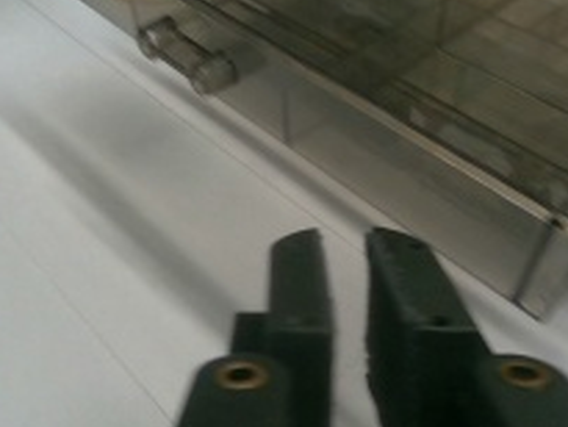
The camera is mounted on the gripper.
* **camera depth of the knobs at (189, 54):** 16.7 centimetres.
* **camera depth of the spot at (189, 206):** 24.2 centimetres.
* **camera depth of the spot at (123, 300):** 20.9 centimetres.
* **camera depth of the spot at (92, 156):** 26.3 centimetres.
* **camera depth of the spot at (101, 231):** 23.2 centimetres.
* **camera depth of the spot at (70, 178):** 25.4 centimetres.
